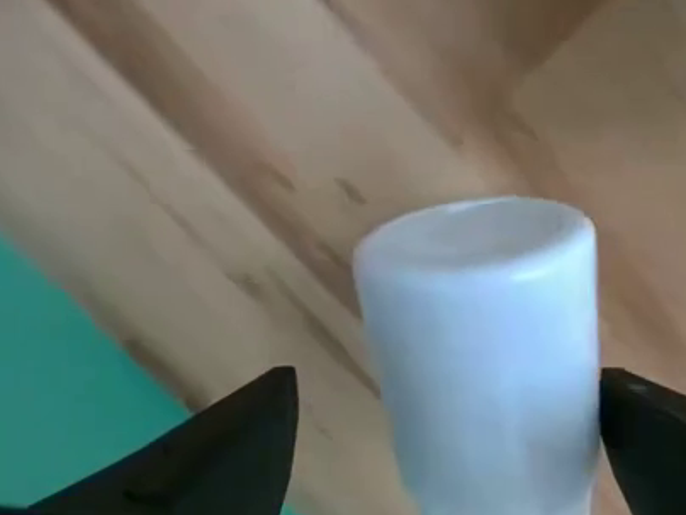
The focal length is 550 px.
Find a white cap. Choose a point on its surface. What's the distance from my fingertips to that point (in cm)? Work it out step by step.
Where the fingertips would meet: at (457, 387), depth ≈ 10.9 cm
White cap: at (474, 269), depth ≈ 8.0 cm
Ahead = object depth - fingertip depth = 8.0 - 10.9 = -2.9 cm
Right of the fingertips ≈ 0.0 cm
Down from the fingertips ≈ -2.2 cm
Straight-line distance = √(ahead² + right² + down²) = √((-2.9)² + 0.0² + (-2.2)²) = 3.6 cm
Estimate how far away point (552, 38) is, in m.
0.097
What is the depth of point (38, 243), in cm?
15.1
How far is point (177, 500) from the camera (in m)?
0.060
